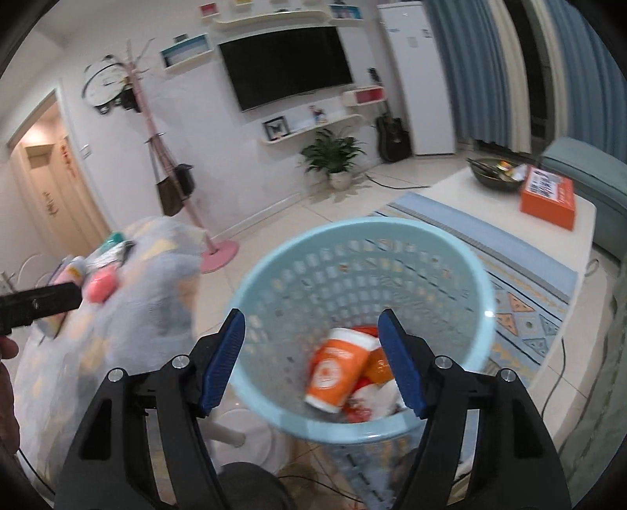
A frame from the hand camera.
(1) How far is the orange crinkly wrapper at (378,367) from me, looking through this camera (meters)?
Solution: It's about 0.307 meters away.
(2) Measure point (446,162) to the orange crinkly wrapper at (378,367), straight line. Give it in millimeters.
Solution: ~2387 millimeters
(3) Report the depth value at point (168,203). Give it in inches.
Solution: Approximately 52.9 inches.
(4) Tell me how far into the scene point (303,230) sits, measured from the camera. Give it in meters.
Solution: Its depth is about 1.696 meters.
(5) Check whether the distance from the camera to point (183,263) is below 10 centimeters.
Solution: no
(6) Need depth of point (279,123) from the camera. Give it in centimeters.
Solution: Looks like 173.8 centimeters.
